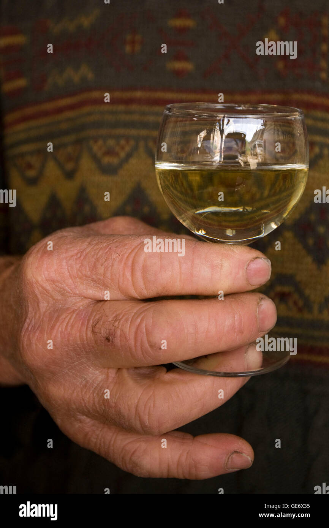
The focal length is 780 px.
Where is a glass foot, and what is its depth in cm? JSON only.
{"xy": [236, 362], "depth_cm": 37.8}
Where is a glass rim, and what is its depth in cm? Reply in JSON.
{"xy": [231, 111], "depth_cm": 36.5}
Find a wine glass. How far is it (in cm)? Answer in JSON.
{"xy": [231, 187], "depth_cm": 34.3}
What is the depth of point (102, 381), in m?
0.380
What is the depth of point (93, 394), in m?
0.381
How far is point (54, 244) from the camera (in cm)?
38.8
